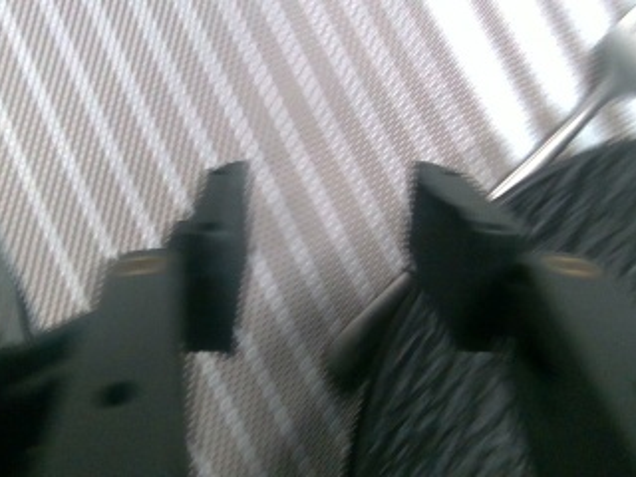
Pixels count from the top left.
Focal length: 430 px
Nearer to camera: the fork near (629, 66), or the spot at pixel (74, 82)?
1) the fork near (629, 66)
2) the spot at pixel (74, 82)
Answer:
2
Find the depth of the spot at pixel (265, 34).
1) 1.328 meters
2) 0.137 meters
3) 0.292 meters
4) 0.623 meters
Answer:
2
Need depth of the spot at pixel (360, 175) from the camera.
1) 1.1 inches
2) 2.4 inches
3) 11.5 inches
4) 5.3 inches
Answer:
4
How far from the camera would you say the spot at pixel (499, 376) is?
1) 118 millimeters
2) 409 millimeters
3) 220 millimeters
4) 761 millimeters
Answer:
1
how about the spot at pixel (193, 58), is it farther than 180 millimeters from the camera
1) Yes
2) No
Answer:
2
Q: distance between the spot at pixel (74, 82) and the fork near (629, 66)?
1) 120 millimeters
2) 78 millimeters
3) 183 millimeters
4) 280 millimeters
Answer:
3
